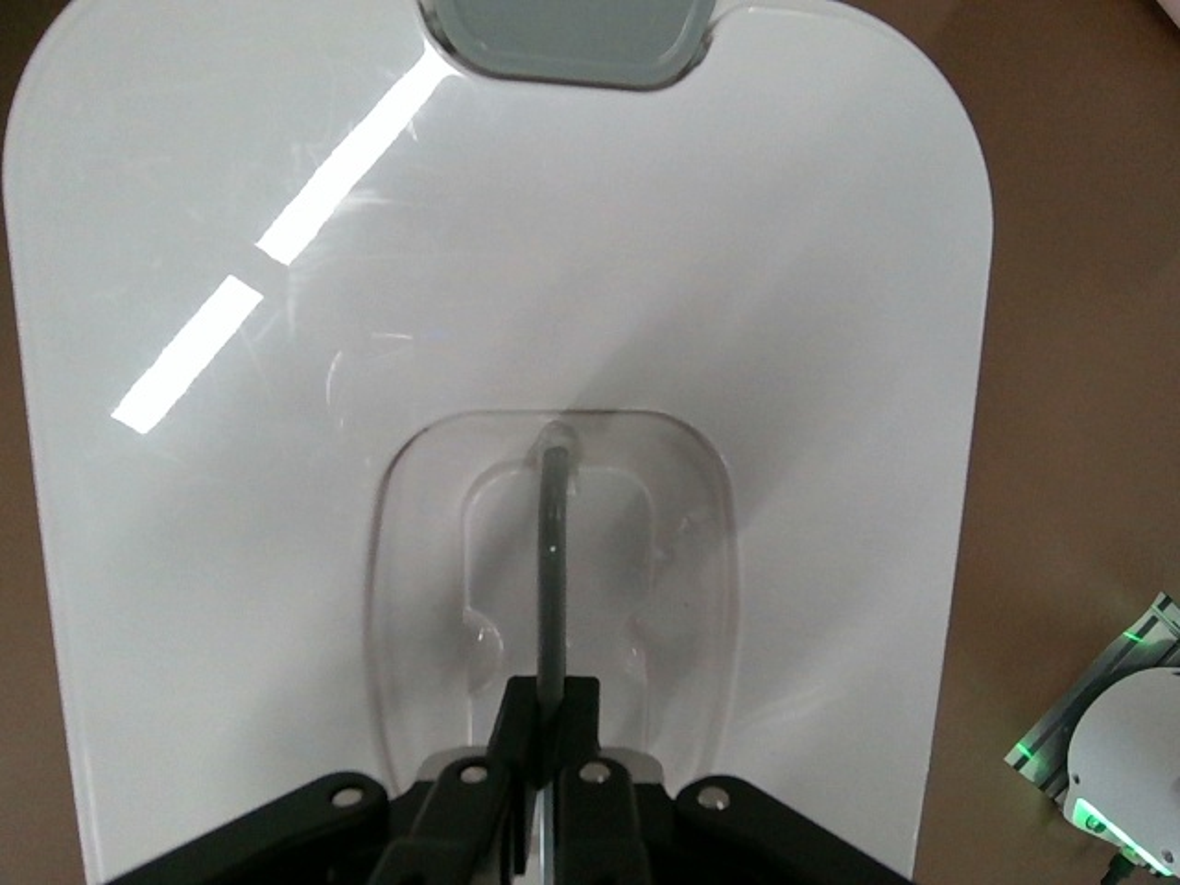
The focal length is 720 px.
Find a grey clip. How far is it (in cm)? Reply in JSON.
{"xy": [563, 37], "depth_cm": 16.3}
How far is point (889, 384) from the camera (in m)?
0.190
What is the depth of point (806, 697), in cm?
20.9
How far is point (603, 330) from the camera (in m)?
0.183
